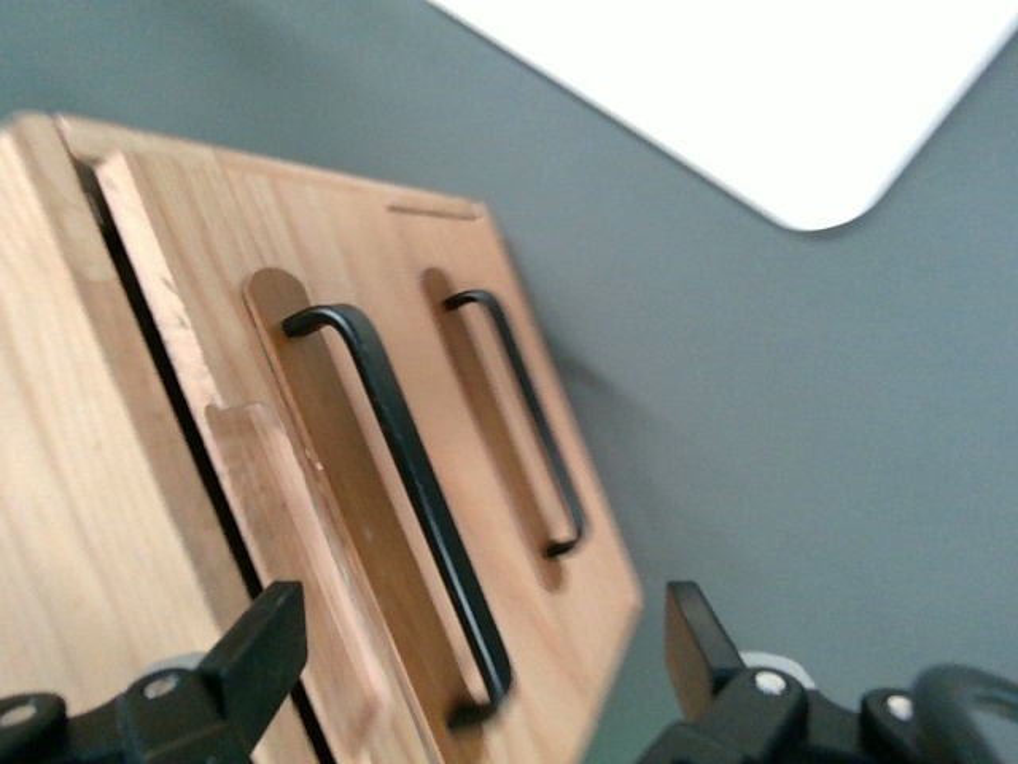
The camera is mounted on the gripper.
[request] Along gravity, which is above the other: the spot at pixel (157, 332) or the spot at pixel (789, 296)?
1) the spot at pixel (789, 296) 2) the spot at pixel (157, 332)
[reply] 2
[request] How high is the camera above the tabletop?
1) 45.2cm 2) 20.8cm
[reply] 1
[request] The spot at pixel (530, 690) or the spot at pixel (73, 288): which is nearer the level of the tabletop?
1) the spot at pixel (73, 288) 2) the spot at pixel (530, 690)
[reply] 2
